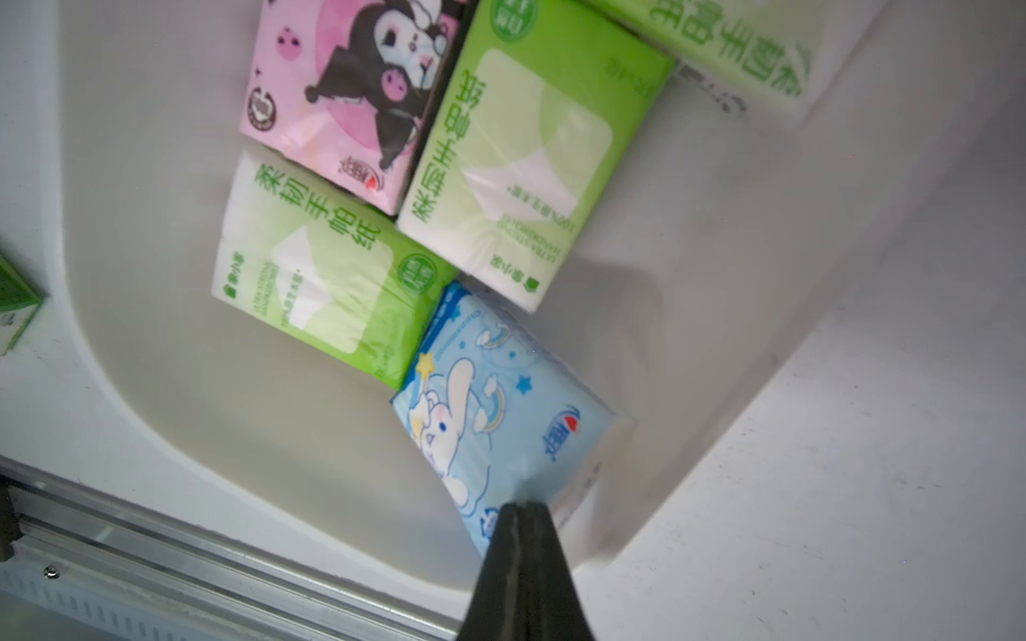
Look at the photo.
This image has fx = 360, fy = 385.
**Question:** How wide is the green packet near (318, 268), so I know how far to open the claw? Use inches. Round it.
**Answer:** To fit around the green packet near (318, 268), the fingers should spread 2 inches.

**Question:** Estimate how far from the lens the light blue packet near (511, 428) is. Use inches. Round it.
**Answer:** Measured from the camera, the light blue packet near (511, 428) is 4 inches away.

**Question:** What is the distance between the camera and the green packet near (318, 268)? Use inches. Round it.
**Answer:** Looking through the camera, the green packet near (318, 268) is about 5 inches away.

